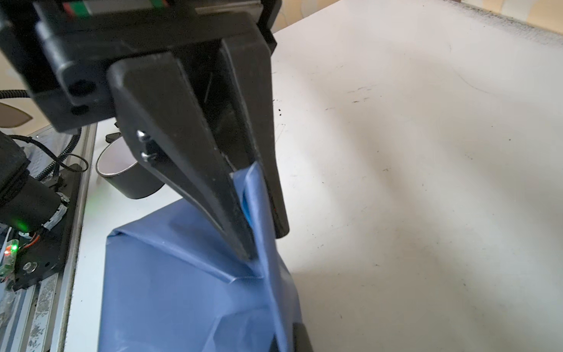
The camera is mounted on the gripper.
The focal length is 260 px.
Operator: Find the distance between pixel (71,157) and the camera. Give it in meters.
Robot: ~0.487 meters.
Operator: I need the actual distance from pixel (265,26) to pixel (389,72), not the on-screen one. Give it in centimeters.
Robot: ~31.6 centimeters.
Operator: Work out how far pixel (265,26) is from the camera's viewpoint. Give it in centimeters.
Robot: ~14.3 centimeters.
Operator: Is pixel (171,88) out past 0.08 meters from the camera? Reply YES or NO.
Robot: YES.
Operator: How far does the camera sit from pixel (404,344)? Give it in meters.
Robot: ~0.187 meters.
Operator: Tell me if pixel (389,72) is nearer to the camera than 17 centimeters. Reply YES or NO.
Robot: NO.
